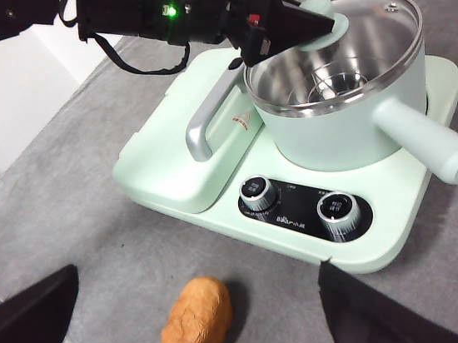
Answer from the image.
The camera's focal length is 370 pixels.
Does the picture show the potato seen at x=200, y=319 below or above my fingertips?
below
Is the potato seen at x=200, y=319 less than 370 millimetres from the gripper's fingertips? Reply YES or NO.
YES
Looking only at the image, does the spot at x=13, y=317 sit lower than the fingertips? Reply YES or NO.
YES
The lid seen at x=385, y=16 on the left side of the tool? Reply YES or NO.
NO
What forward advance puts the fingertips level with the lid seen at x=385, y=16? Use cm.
25.8
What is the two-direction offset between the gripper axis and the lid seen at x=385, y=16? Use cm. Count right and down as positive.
[16.4, -9.1]
